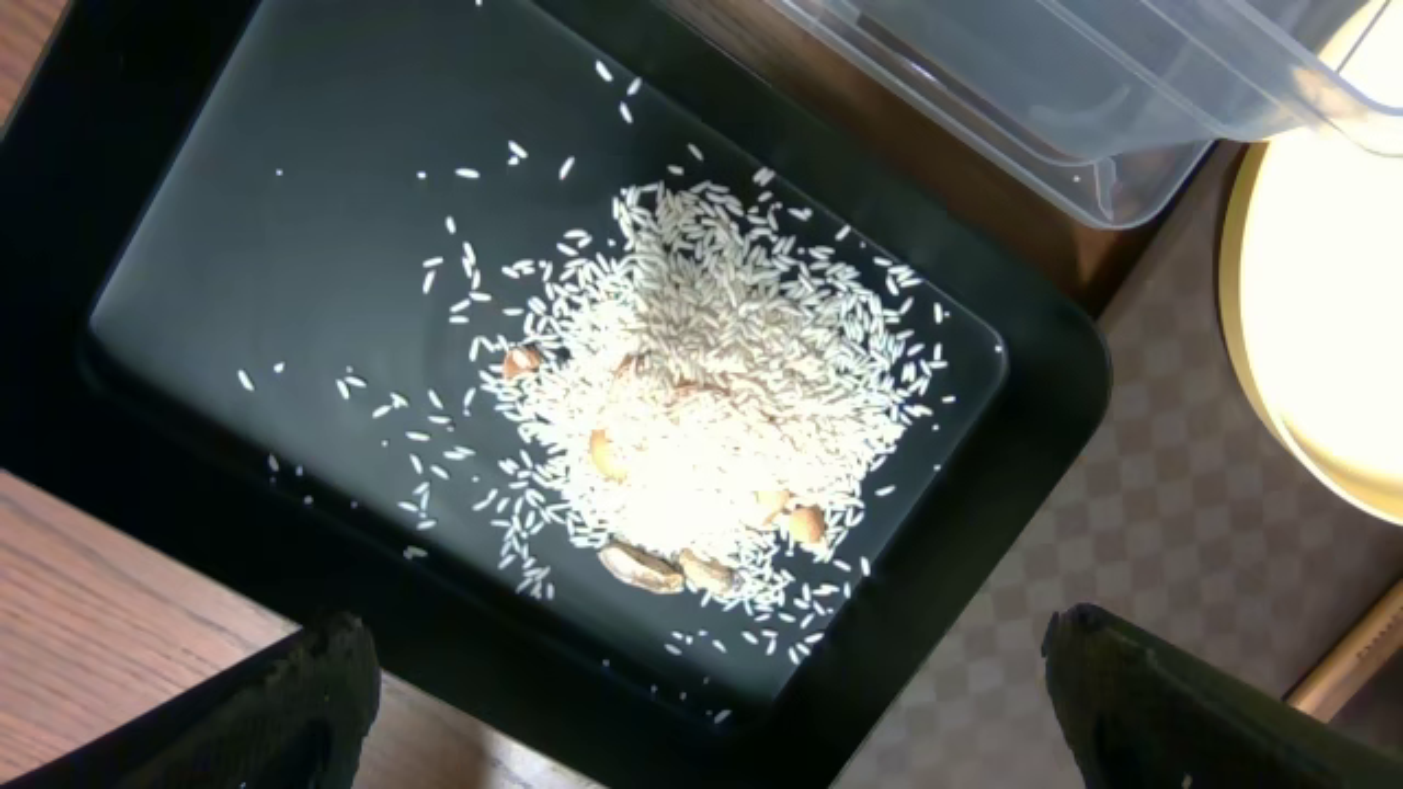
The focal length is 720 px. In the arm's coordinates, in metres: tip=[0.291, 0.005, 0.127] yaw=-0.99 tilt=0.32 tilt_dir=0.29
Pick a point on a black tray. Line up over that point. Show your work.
Black tray: pixel (134, 452)
Spot straight below the gripper: (665, 440)
Offset right in the picture: about -0.155 m
Offset up in the picture: about -0.001 m
Picture right, in the arm's axes = (cos(yaw), sin(yaw)) = (cos(-0.99), sin(-0.99)) = (0.549, -0.836)
Picture up, in the arm's axes = (-sin(yaw), cos(yaw)) = (0.836, 0.549)
Move = offset right * picture right + offset up * picture up = -0.155 * (0.549, -0.836) + (-0.001) * (0.836, 0.549) = (-0.086, 0.129) m
New position = tip + move = (0.291, 0.005) + (-0.086, 0.129) = (0.205, 0.134) m
Length of the move = sqrt((-0.086)^2 + 0.129^2) = 0.155 m
Lined up before the move (within 0.02 m)? 0.155 >= 0.02, so no
